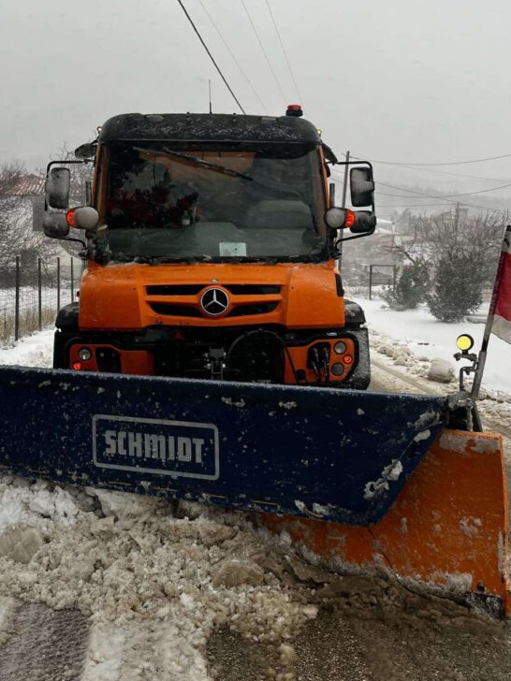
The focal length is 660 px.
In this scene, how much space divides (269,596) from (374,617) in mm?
483

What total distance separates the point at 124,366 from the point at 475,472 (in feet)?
7.18

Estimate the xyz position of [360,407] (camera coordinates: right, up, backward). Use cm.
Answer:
(44, -28, -275)

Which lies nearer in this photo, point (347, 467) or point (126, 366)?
point (347, 467)

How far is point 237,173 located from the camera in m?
4.90

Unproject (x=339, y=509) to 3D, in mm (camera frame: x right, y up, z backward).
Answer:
(371, -740, -2918)

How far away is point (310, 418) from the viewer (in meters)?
2.86

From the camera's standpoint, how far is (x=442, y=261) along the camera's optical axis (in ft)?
66.7

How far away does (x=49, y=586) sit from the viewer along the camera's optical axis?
3.22 metres

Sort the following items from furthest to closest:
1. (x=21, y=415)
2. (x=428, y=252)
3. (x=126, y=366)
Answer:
(x=428, y=252) > (x=126, y=366) > (x=21, y=415)

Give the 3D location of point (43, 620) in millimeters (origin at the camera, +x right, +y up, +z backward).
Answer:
(-936, -1238, -3015)

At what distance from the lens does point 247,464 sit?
3026 millimetres

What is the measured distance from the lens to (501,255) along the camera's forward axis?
353 centimetres

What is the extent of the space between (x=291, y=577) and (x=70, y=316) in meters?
2.30

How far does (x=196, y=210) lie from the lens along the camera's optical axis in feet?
15.9

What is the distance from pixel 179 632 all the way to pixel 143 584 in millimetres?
360

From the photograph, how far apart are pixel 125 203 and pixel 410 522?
311 centimetres

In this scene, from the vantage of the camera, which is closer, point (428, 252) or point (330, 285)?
point (330, 285)

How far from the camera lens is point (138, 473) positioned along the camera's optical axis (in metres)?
3.23

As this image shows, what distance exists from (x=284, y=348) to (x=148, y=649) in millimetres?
1898

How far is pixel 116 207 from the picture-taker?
4925 mm

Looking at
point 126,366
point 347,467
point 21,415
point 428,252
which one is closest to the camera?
point 347,467
